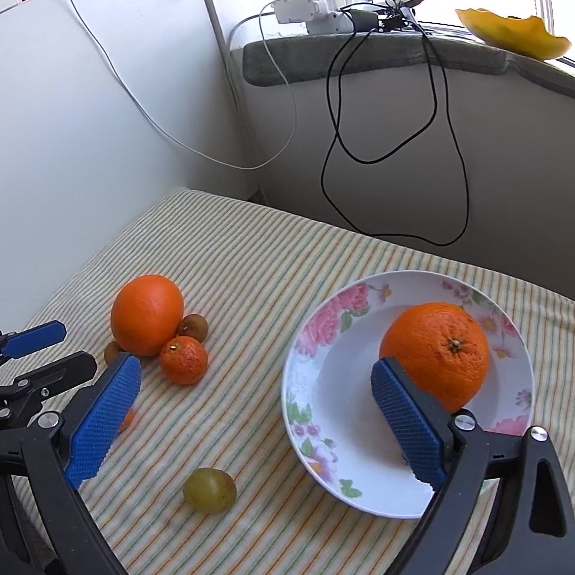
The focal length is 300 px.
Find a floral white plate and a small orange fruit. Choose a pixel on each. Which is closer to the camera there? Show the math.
Floral white plate: at (343, 440), depth: about 16.5 cm
Small orange fruit: at (184, 357), depth: about 22.1 cm
Compare the depths: 16.5 < 22.1
Closer to the camera: floral white plate
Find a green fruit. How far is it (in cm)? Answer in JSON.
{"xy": [208, 489], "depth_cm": 14.6}
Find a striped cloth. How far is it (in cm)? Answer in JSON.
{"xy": [247, 266], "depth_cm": 31.1}
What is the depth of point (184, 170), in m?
0.487
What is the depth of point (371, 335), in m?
0.214
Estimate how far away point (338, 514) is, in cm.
14.0
